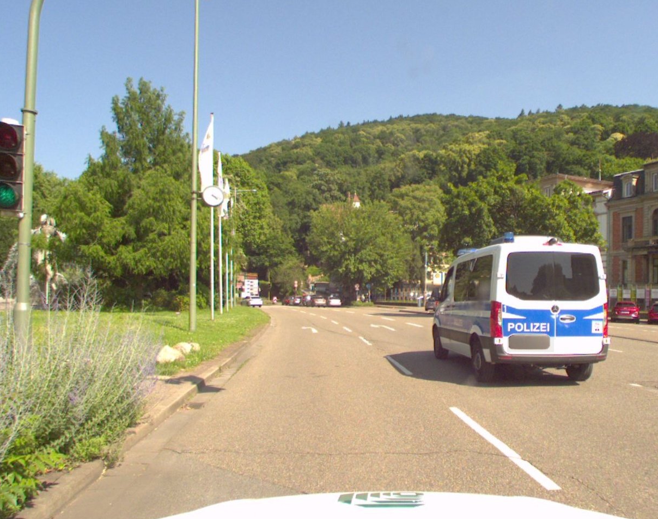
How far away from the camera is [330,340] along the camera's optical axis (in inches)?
687

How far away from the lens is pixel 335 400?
741 centimetres

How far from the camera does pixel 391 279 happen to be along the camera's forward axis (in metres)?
76.2

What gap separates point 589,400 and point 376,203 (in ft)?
225

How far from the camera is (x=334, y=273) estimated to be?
72.0 meters

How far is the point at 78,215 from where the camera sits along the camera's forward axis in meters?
33.5

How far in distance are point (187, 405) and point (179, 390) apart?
2.33ft

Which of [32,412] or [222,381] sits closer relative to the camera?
[32,412]

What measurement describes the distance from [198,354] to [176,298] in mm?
28265

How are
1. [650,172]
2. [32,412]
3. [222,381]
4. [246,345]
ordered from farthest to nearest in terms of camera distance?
[650,172] > [246,345] > [222,381] > [32,412]

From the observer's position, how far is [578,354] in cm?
774

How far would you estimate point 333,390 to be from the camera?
26.7ft

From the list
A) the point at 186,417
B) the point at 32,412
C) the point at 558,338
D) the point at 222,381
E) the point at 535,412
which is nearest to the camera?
the point at 32,412

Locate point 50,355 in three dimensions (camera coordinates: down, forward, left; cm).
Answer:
(79, 448, 225)

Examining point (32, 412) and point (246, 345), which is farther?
point (246, 345)

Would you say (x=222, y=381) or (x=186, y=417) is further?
(x=222, y=381)

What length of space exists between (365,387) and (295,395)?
4.10ft

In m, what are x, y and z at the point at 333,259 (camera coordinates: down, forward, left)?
(0.17, 72.16, -0.92)

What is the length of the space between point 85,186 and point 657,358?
130 feet

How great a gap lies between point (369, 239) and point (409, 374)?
60.3 m

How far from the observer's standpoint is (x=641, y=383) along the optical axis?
825cm

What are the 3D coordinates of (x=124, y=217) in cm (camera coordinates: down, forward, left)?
(-257, 3553, 1298)

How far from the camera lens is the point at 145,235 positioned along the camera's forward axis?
118 ft
